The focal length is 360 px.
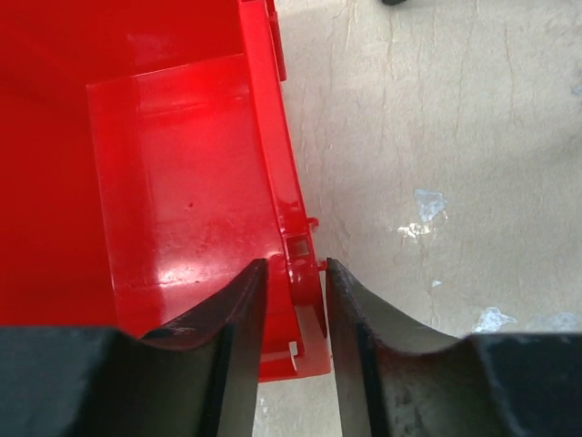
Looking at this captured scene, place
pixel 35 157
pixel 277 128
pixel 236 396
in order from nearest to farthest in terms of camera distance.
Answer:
pixel 236 396, pixel 277 128, pixel 35 157

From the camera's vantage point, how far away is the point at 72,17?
153mm

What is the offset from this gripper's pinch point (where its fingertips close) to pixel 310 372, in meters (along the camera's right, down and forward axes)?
(0.007, 0.047, 0.007)

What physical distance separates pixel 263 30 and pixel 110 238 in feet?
0.458

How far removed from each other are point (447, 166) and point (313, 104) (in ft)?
0.266

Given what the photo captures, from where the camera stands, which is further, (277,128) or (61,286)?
(61,286)

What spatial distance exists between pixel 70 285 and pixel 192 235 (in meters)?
0.061

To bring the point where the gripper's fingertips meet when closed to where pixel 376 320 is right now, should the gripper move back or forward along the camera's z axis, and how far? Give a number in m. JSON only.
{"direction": "back", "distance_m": 0.068}

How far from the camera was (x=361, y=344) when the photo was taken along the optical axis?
6.5cm

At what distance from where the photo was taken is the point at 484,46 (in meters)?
0.198

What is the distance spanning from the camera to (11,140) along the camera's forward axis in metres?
0.142

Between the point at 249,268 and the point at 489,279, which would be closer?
the point at 249,268

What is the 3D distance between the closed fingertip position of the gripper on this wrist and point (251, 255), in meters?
0.050

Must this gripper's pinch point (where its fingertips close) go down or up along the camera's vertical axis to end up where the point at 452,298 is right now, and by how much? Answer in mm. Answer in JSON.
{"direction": "down", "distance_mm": 21}

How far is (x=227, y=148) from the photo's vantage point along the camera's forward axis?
0.647 feet

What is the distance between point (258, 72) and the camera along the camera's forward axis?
118 millimetres

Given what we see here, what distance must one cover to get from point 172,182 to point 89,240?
0.168 feet

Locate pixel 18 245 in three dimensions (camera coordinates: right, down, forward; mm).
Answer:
(-109, 8, 137)

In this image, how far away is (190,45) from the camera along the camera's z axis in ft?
0.610

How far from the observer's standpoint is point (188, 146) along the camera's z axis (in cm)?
19.8

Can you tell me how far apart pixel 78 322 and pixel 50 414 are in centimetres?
16.2

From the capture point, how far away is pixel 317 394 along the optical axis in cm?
18.8

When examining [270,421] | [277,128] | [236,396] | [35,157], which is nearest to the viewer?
[236,396]

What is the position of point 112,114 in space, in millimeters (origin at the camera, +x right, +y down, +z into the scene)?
(-105, -62, 200)

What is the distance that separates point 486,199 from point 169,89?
0.607 feet

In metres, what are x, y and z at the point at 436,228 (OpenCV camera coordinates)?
(0.075, 0.003, 0.192)
